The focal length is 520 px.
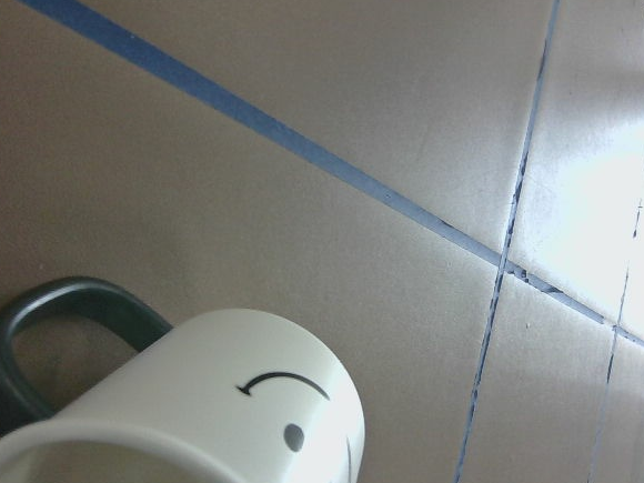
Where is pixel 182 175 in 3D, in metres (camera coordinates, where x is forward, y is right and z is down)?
(0.208, -0.056, -0.026)

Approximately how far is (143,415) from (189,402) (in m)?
0.012

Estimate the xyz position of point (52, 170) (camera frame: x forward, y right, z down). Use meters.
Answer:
(0.173, -0.090, -0.024)

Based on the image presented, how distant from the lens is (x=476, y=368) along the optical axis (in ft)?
1.337

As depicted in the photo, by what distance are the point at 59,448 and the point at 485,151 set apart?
0.341 metres

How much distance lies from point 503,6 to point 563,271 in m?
0.273

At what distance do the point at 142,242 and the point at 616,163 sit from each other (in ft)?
2.009

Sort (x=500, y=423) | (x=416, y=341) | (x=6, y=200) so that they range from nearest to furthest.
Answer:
(x=6, y=200), (x=416, y=341), (x=500, y=423)

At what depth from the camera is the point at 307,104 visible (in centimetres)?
25.4

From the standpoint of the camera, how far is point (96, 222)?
0.184m

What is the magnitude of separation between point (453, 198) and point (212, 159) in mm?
198

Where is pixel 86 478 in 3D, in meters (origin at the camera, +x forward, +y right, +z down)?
(0.138, -0.064, 0.064)

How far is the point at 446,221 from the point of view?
1.170 feet

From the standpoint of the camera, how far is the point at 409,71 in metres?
0.311

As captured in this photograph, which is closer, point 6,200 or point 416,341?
point 6,200

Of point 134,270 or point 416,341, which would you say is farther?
point 416,341

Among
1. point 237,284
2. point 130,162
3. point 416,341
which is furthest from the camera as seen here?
point 416,341

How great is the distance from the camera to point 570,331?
22.06 inches

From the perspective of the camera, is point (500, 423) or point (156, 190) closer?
point (156, 190)

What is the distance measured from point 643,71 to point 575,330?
36.2 cm

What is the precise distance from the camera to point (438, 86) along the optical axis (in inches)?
13.15

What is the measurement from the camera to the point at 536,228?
1.534 feet

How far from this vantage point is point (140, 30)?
0.626 ft
